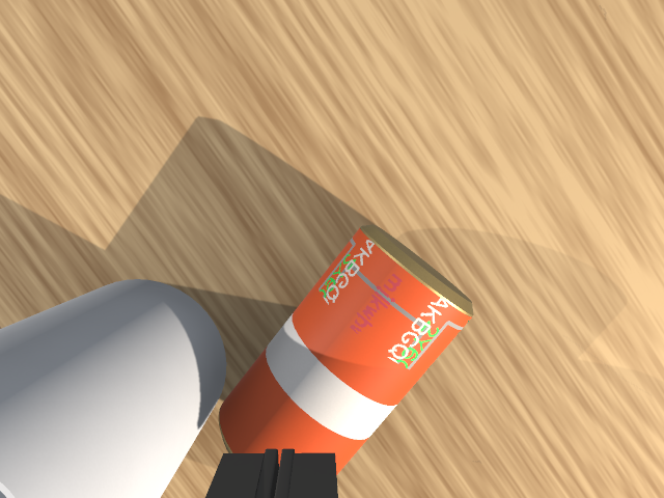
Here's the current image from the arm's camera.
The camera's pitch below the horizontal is 81 deg.
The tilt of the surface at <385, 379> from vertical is 67 deg.
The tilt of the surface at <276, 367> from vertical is 39 deg.
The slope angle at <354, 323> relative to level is 22 deg.
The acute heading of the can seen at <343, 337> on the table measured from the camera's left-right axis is 52 deg.
